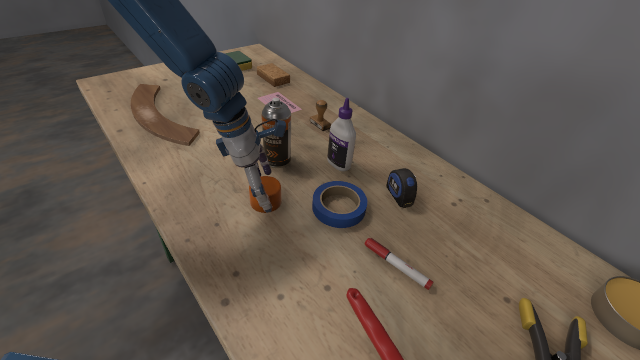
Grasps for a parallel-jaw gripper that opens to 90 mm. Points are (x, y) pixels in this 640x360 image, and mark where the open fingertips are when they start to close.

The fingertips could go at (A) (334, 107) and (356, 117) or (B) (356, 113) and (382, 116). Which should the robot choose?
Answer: A

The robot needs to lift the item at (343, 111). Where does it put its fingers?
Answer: [[332, 111], [357, 115]]

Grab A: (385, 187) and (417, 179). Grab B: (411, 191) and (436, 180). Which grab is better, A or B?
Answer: A

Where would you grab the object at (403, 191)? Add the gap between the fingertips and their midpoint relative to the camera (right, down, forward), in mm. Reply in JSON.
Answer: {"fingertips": [[384, 175], [421, 193]], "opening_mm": 87, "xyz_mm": [175, 9, 732]}

